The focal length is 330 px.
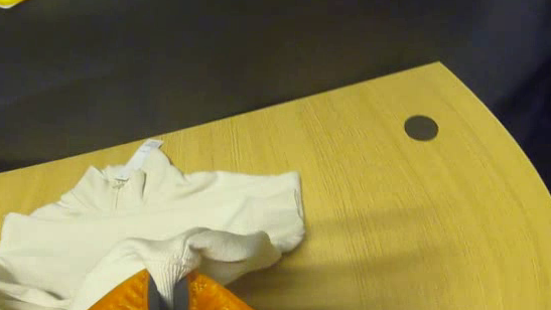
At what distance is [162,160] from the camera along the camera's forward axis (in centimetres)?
51.6

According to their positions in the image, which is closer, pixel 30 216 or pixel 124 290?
pixel 124 290

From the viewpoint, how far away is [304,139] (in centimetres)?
51.4

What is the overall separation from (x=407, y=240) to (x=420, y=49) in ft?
1.235

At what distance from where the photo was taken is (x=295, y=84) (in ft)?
1.779

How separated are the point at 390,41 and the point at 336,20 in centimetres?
11.8

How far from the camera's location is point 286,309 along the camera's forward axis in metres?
0.326

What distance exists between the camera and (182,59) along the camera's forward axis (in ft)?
1.483

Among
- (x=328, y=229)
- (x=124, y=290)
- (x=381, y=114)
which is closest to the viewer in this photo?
(x=124, y=290)

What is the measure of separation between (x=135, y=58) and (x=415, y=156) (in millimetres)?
450

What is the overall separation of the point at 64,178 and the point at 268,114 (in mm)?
418

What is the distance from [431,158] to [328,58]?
0.793 feet

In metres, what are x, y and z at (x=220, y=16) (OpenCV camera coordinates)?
(-0.066, -0.216, 0.407)

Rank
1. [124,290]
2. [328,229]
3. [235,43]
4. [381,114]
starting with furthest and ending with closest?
[381,114] > [235,43] > [328,229] > [124,290]

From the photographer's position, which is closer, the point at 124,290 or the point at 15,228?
the point at 124,290

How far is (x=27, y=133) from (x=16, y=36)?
0.250 m

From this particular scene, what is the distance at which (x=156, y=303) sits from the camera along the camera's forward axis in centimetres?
10.4

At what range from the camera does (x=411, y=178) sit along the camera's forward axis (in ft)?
1.395

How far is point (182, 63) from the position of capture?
459 millimetres

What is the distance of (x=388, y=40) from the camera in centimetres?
50.0

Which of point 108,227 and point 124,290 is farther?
point 108,227

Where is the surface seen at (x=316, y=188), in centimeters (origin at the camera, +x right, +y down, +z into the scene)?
(5.9, 5.2, 44.3)

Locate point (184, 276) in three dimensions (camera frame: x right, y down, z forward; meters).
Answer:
(-0.035, 0.060, 0.128)
